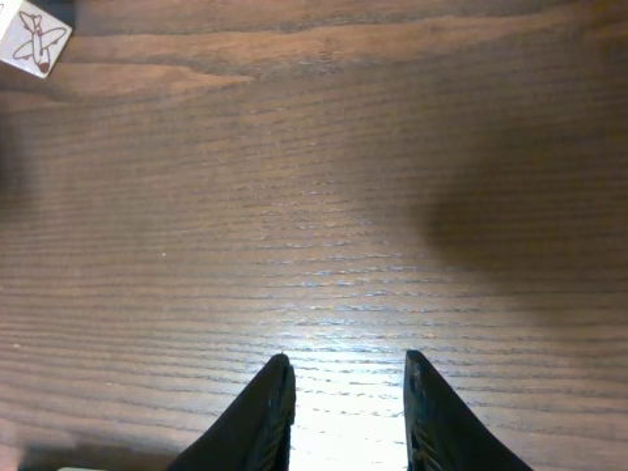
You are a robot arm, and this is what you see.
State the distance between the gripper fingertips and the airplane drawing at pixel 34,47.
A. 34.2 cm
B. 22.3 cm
B. 22.3 cm
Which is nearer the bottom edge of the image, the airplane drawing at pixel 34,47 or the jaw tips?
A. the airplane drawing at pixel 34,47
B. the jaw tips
B. the jaw tips
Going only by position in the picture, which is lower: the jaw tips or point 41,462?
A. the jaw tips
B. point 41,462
B. point 41,462
